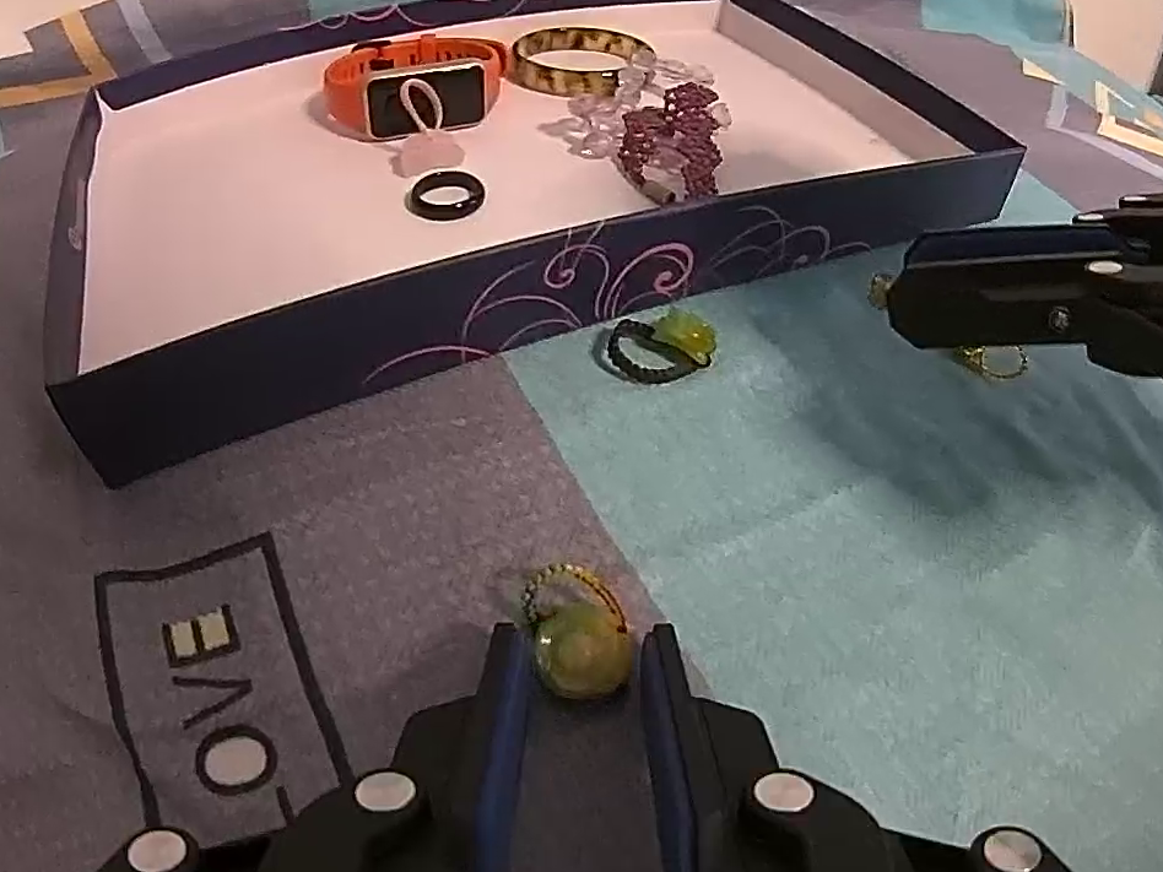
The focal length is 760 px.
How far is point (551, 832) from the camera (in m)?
0.110
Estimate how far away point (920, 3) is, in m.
0.436
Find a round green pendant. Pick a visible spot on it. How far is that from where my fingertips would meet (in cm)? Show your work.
Where the fingertips would meet: at (578, 656), depth ≈ 13.1 cm
Round green pendant: at (583, 656), depth ≈ 12.1 cm
Ahead = object depth - fingertip depth = 12.1 - 13.1 = -1.0 cm
Right of the fingertips ≈ 0.1 cm
Down from the fingertips ≈ -0.3 cm
Total distance = sqrt(ahead^2 + right^2 + down^2) = sqrt((-1.0)^2 + 0.1^2 + (-0.3)^2) = 1.0 cm
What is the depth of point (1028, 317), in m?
0.127
